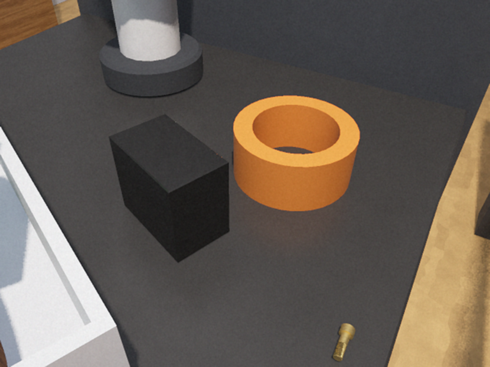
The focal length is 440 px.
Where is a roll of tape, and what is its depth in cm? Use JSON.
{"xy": [292, 171], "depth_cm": 33.9}
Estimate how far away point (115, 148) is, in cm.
32.2
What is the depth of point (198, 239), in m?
0.325
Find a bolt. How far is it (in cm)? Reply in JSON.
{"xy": [344, 340], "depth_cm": 27.1}
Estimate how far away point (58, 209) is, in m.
0.365
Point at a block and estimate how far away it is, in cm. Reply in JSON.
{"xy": [173, 184], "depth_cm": 28.2}
